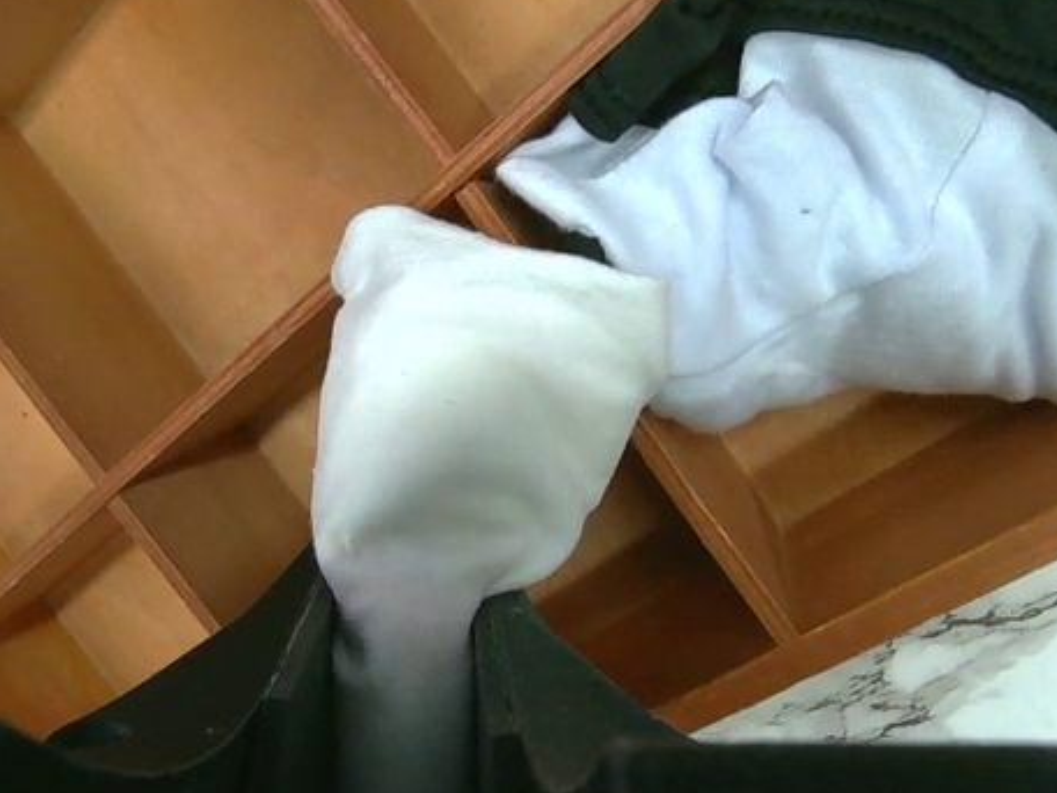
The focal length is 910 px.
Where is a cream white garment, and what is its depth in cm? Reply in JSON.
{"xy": [868, 219], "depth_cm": 11.0}
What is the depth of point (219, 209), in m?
0.188
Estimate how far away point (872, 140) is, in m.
0.109
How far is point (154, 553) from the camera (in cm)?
16.2
